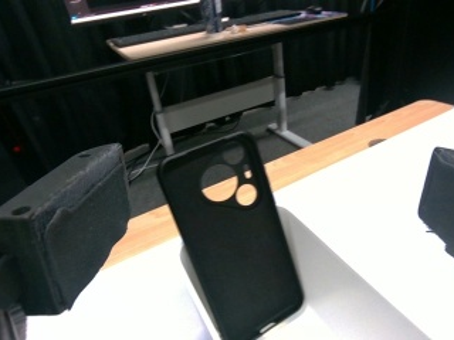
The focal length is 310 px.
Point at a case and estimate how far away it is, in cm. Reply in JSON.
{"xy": [231, 234], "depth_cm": 23.9}
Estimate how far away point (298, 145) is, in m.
1.850
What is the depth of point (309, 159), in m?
0.531
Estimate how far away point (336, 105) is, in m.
2.342
